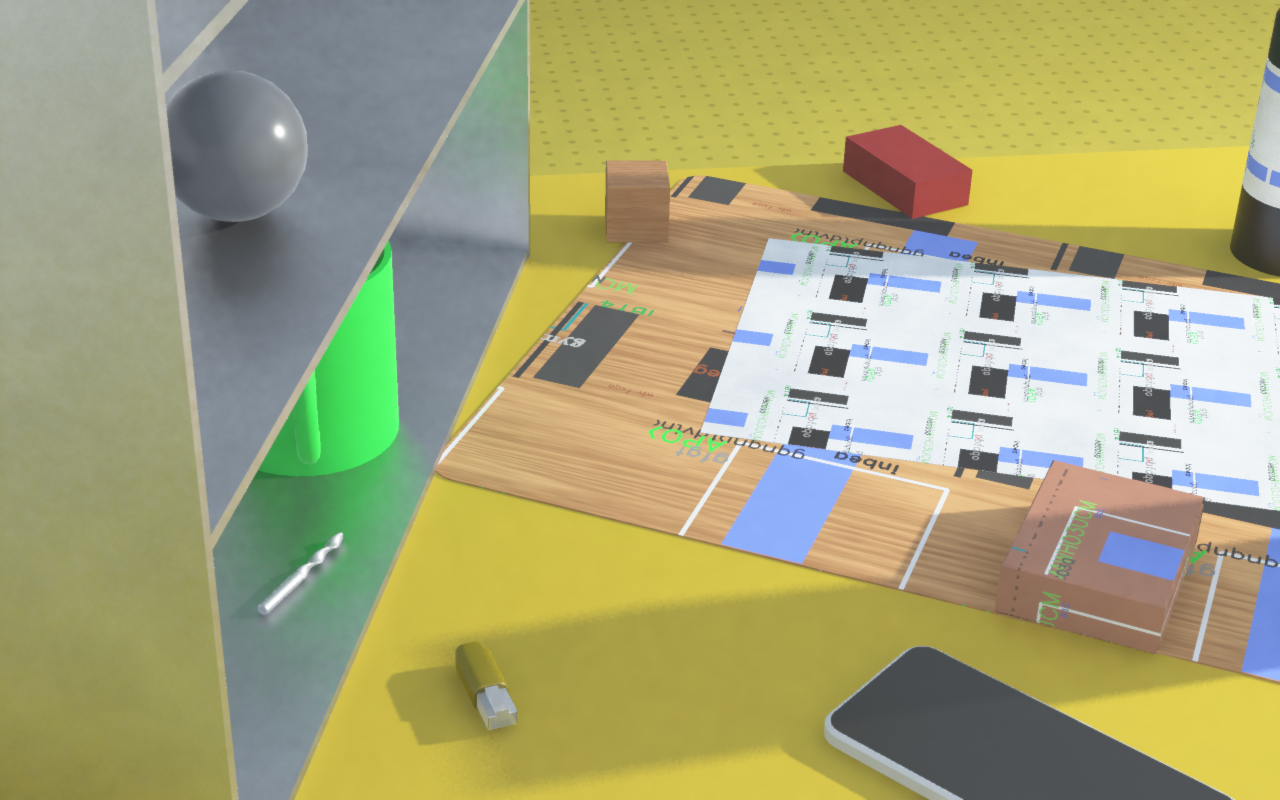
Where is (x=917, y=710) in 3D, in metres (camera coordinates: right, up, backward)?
(0.107, -0.120, -0.784)

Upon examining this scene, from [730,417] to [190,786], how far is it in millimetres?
384

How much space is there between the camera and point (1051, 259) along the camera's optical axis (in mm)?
1127

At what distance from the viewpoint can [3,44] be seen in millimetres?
535

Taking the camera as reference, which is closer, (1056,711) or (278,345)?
(278,345)

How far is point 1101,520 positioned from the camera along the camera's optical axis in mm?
867

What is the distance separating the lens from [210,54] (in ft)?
3.102

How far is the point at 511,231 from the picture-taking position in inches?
43.58

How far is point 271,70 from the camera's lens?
0.931 meters

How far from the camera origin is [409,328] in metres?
1.034

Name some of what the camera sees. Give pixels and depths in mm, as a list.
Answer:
- block (907,171): 1167 mm
- ball (235,145): 761 mm

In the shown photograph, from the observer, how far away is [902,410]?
3.235 ft

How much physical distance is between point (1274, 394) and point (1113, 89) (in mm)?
2395

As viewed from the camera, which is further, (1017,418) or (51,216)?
(1017,418)

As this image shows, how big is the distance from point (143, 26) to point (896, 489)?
1.611ft

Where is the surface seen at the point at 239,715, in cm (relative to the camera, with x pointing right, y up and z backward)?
(-15.3, -12.1, -77.6)

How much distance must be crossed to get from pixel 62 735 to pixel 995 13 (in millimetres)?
3140

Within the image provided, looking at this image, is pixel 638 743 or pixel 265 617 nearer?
pixel 638 743
